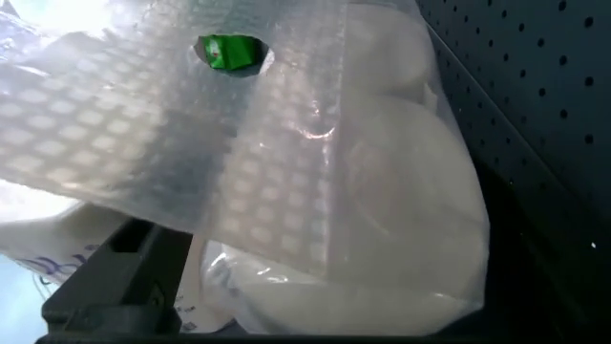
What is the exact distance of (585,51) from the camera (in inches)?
7.98

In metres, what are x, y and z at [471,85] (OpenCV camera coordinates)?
(0.166, -0.084, 0.307)

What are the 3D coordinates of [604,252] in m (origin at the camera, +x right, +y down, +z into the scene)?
(0.186, 0.051, 0.192)

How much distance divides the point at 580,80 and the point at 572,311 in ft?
0.501

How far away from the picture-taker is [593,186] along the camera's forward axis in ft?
0.651

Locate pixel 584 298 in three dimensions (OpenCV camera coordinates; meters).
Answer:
(0.183, 0.083, 0.201)

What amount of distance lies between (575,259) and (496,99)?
0.457 feet

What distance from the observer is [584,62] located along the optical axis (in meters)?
0.203

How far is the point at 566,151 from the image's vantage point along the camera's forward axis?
0.214m

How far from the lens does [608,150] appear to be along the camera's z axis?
0.191 meters

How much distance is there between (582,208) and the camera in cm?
20.4

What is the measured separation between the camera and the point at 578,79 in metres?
0.207

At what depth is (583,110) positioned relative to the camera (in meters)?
0.203

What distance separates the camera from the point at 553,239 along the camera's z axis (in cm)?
22.2

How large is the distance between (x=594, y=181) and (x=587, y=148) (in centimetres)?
2.1

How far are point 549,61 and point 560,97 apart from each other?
2.9cm
